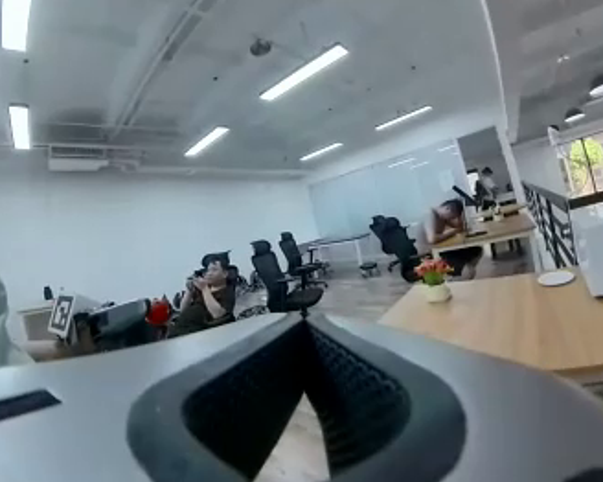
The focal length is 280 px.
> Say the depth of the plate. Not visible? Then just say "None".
91 cm
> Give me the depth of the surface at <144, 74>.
267 cm
